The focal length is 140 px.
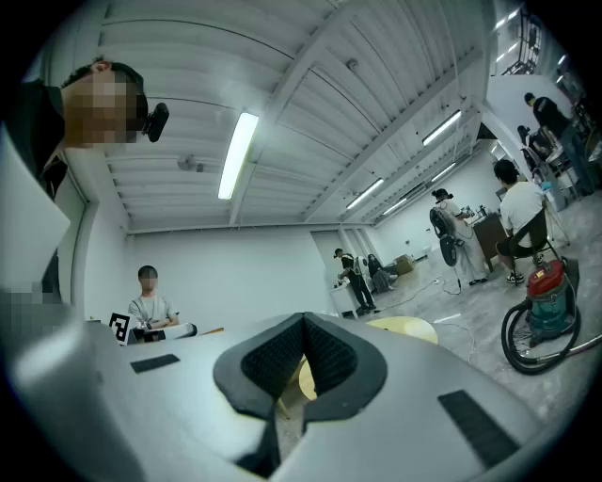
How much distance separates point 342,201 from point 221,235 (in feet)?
10.85

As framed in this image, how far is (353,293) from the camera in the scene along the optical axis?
3121 millimetres

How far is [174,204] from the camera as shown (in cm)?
179.1

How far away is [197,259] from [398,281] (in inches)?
212.64

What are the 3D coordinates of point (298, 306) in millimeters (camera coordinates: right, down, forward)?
(-81, 1315, 2767)

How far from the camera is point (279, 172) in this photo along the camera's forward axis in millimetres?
2208

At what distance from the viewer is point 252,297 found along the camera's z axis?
7.831ft

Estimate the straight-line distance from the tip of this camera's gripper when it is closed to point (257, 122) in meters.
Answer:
1.55

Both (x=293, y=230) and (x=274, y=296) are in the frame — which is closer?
(x=274, y=296)

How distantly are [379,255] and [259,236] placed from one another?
4262mm

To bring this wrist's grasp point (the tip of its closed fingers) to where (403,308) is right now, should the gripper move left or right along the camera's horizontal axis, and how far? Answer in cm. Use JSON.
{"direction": "right", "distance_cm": 183.2}

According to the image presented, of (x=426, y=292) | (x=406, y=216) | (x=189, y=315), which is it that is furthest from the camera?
(x=406, y=216)

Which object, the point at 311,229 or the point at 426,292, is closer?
the point at 426,292

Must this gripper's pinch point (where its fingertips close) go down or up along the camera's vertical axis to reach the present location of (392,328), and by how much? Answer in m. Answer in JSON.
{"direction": "down", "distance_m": 0.378}

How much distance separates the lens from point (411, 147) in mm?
2572

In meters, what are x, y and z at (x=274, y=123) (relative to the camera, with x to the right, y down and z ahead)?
(-0.312, -1.303, 1.283)

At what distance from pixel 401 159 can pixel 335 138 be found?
7.607 ft

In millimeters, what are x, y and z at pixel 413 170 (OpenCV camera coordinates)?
(3383, -2183, 3425)

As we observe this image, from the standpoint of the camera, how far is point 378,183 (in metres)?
2.95

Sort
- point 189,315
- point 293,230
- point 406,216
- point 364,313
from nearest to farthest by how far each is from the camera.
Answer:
1. point 189,315
2. point 364,313
3. point 293,230
4. point 406,216

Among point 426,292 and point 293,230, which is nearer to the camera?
point 426,292

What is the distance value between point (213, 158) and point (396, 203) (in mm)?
5539

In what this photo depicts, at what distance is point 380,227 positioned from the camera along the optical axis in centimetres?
537.4

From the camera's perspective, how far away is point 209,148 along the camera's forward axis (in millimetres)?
1363

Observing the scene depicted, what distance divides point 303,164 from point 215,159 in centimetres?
136.4

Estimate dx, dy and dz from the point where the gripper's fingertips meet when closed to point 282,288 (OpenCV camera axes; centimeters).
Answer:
(-39.5, 88.1, 266.7)

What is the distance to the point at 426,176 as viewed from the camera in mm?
3570
